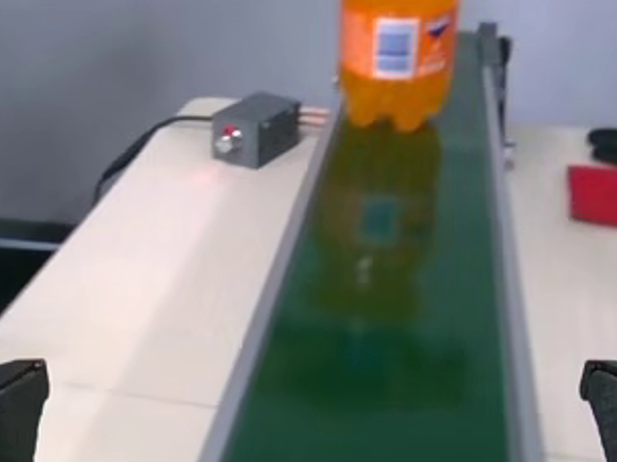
the surface at 117,355 distance to camera:
15.5 inches
the surface at 424,102 camera distance:
17.6 inches
camera-to-surface at 174,410 distance:
13.9 inches
the surface at 49,302 range from camera:
17.4 inches
